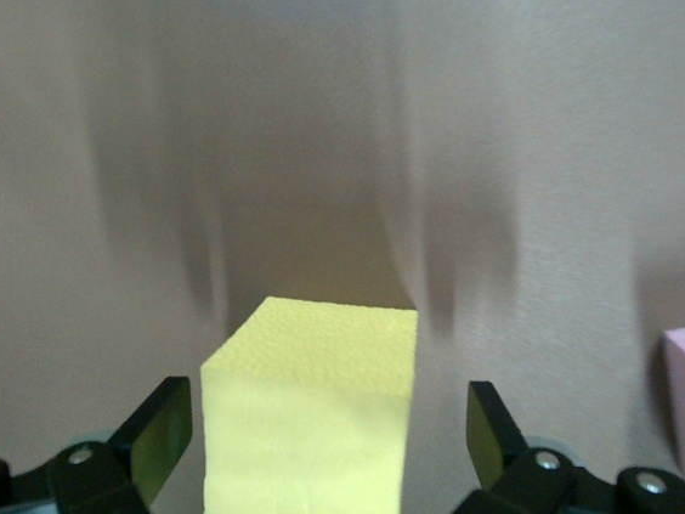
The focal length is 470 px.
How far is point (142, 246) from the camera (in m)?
0.19
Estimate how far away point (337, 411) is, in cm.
12.3
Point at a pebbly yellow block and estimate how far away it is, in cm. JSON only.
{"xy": [309, 389], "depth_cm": 12.4}
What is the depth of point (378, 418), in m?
0.12
